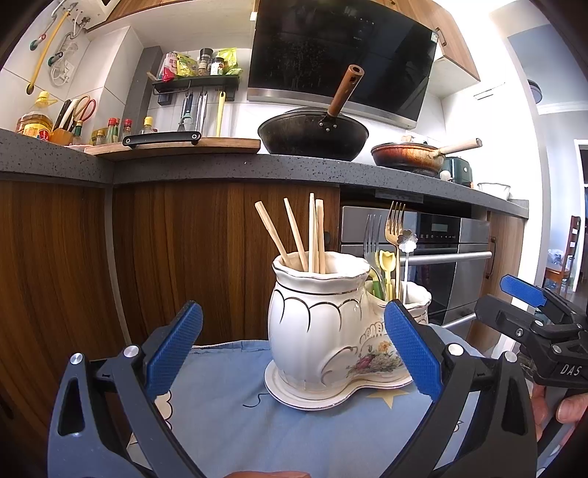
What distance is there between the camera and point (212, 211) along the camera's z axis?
38.7 centimetres

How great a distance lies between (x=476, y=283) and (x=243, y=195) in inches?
30.32

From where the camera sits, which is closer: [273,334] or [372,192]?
[273,334]

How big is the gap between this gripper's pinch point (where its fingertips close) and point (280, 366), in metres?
0.096

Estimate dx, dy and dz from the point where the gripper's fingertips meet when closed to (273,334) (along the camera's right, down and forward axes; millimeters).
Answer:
(-15, 44, 51)

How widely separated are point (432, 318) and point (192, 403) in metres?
0.643

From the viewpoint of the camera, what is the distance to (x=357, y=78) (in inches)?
13.52

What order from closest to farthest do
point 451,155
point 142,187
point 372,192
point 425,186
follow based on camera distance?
point 142,187 < point 425,186 < point 372,192 < point 451,155

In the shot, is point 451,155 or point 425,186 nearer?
point 425,186

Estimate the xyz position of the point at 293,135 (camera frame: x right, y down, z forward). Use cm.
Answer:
(0.7, -29.0, 57.0)

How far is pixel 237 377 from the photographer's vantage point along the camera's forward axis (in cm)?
21.9

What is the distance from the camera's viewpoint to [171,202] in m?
0.369

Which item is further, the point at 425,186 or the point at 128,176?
the point at 425,186

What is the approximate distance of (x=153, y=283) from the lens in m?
0.383

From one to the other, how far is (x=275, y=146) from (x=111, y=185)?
1.528ft

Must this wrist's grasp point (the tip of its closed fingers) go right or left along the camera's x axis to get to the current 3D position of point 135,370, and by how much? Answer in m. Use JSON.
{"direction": "left", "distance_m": 0.053}

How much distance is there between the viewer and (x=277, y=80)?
0.789 m

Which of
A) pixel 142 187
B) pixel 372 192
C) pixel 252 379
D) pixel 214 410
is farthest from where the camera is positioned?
pixel 372 192

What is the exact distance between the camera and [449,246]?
0.514 metres

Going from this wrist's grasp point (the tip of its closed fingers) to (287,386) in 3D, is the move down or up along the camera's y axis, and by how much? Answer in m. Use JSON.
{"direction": "down", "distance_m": 0.107}

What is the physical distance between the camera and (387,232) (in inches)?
10.96

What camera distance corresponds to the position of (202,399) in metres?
0.176

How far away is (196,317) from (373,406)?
20.5 cm

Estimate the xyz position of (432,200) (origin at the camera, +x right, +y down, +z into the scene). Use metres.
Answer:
(0.370, -0.107, 0.504)

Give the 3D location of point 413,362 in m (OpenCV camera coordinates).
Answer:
(0.050, 0.049, 0.073)

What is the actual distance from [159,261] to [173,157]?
7.71 inches

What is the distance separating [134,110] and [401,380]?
3.910ft
